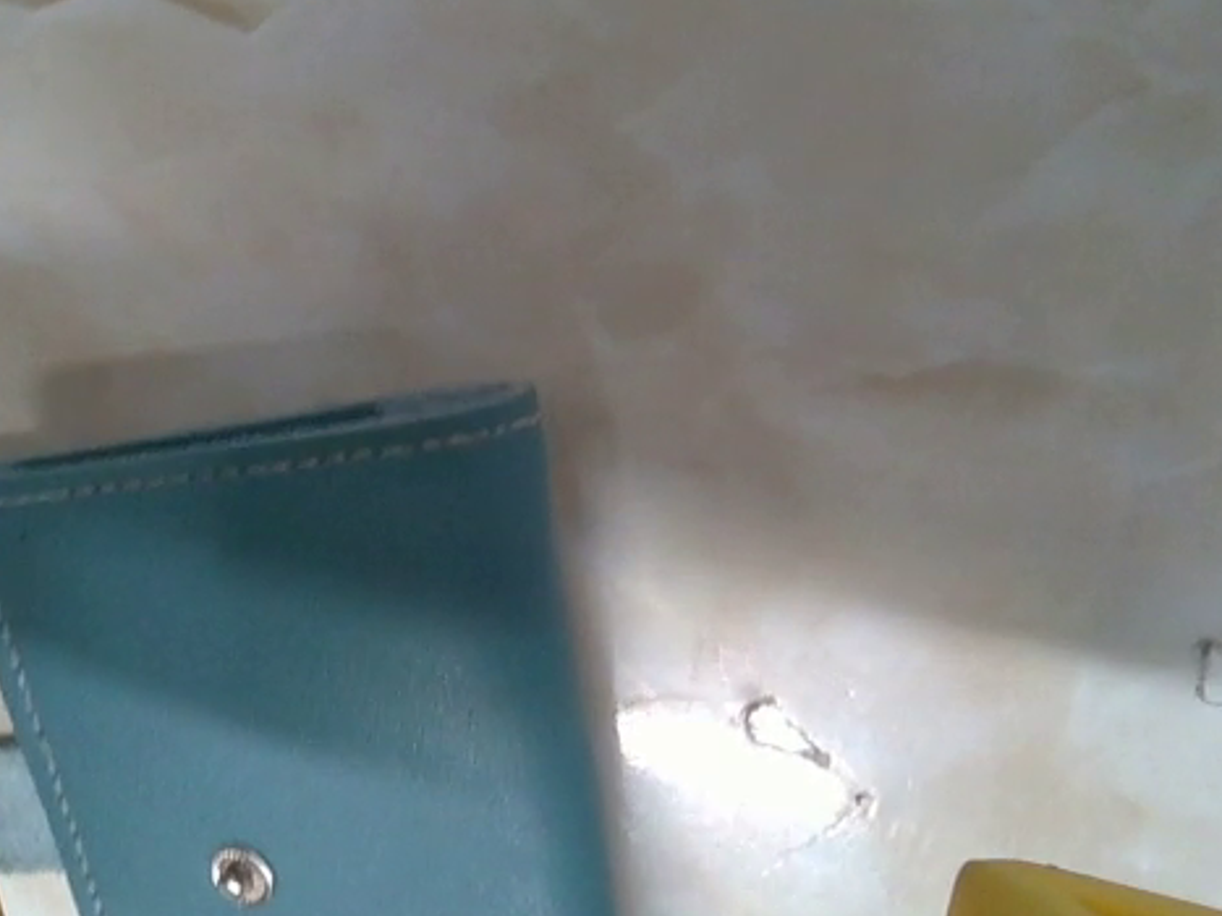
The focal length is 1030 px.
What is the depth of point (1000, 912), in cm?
8.5
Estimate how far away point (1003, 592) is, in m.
0.120
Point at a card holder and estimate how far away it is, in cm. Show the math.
Pixel: (338, 749)
Opposite edges: (55, 842), (593, 757)
Span in pixels = √((593 - 55)² + (842 - 757)²) = 545 px
Real span ≈ 6.8 cm
Distance = focal length × real span / span in pixels = 1030 × 6.8 / 545 = 12.9 cm
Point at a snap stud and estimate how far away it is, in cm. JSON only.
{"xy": [239, 872], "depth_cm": 12.6}
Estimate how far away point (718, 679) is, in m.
0.129
